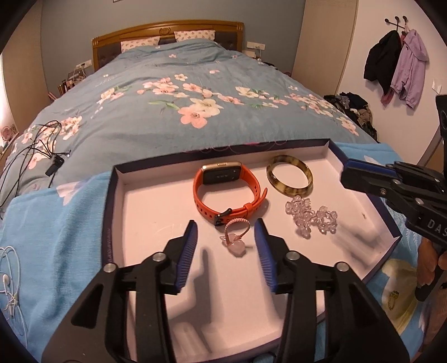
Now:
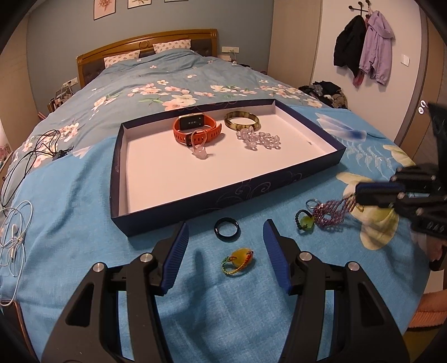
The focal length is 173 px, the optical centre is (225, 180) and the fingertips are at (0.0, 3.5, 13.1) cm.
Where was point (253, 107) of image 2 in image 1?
[303, 150]
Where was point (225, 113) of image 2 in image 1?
[269, 158]
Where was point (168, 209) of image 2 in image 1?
out of view
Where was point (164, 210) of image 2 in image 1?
out of view
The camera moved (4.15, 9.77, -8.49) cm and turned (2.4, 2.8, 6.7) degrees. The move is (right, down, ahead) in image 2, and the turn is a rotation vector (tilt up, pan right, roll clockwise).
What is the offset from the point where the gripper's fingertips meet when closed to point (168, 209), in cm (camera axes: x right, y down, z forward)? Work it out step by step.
Match in image 1: out of view, so can't triangulate
Estimated depth ≈ 13.3 cm
Right of the camera ≈ -4.6 cm
Down from the camera ≈ 2.4 cm
Offset = (right, down, depth) − fingertips = (-4.6, 2.4, 13.3) − (0.0, 3.5, 13.1) = (-4.6, -1.1, 0.2) cm
Between the fingers? maybe
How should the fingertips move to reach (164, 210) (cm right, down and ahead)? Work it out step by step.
Match in image 1: out of view, so can't triangulate
Estimated depth ≈ 13.2 cm
Right of the camera ≈ -5.0 cm
Down from the camera ≈ 2.5 cm
Offset = (right, down, depth) − fingertips = (-5.0, 2.5, 13.2) − (0.0, 3.5, 13.1) = (-5.0, -1.0, 0.1) cm
Between the fingers? maybe
